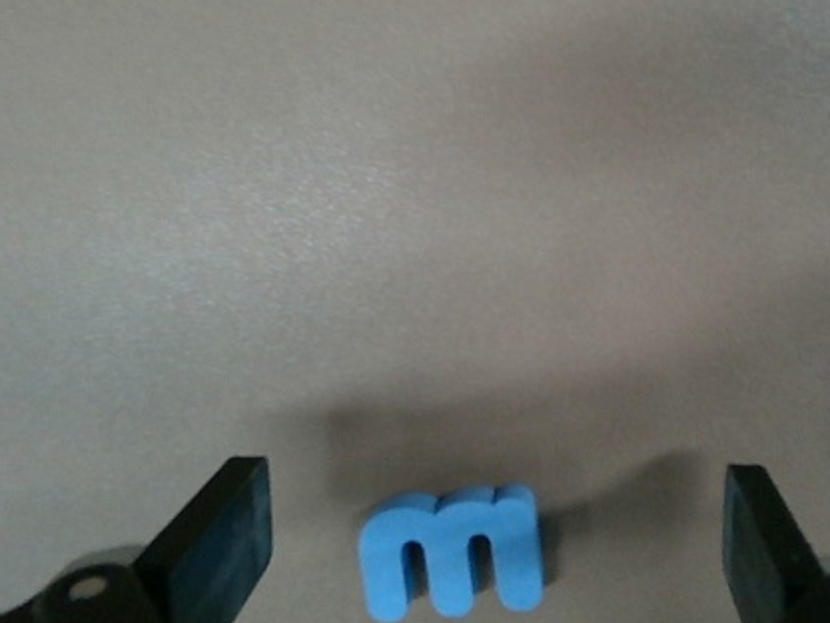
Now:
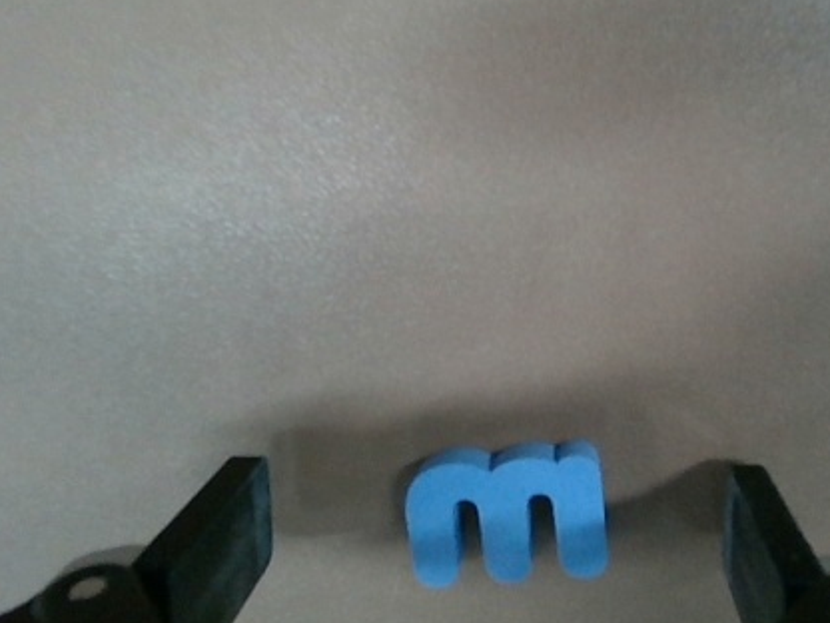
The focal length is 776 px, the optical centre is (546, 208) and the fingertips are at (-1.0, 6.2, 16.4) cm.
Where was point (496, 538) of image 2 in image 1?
[441, 575]
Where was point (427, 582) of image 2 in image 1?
[381, 617]
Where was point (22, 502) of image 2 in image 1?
[22, 516]
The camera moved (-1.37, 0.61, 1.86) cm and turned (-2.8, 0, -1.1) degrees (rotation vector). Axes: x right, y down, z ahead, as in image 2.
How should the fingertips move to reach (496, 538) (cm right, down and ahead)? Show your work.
Match in image 1: (441, 575)
Lens distortion: small
Without the rotation = (441, 575) rotated by (2.8, 0, 1.1) degrees = (437, 528)
Shift in x = 437 - 496 = -59 px
Pixels from centre = 437 - 546 = -109 px
Depth = (focal length * move right - pixels from centre * move ahead) / shift = (776 * (-1.37) - (-109) * 1.86) / (-59) = (-1063.12 - (-202.74)) / (-59) = -860.38 / (-59) = 14.6 cm
Right of the camera = (x - centre x) * depth / focal length = (496 - 546) * 14.6 / 776 = -0.9 cm
Down from the camera = (y - centre y) * depth / focal length = (538 - 208) * 14.6 / 776 = 6.2 cm
From the fingertips = (right, down, depth) - fingertips = (-0.9, 6.2, 14.6) - (-1.0, 6.2, 16.4) = (0.1, 0.0, -1.8) cm
Would the fingertips close on that exact spot? yes
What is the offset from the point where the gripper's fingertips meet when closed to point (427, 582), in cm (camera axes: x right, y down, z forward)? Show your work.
Match in image 1: (381, 617)
Lens distortion: small
Without the rotation = (381, 617) rotated by (2.8, 0, 1.1) degrees = (378, 567)
Shift in x = 378 - 427 = -49 px
Pixels from centre = 378 - 546 = -168 px
Depth = (focal length * move right - pixels from centre * move ahead) / shift = (776 * (-1.37) - (-168) * 1.86) / (-49) = (-1063.12 - (-312.48)) / (-49) = -750.64 / (-49) = 15.3 cm
Right of the camera = (x - centre x) * depth / focal length = (427 - 546) * 15.3 / 776 = -2.3 cm
Down from the camera = (y - centre y) * depth / focal length = (582 - 208) * 15.3 / 776 = 7.4 cm
From the fingertips = (right, down, depth) - fingertips = (-2.3, 7.4, 15.3) - (-1.0, 6.2, 16.4) = (-1.3, 1.2, -1.1) cm
Would the fingertips close on that exact spot? maybe
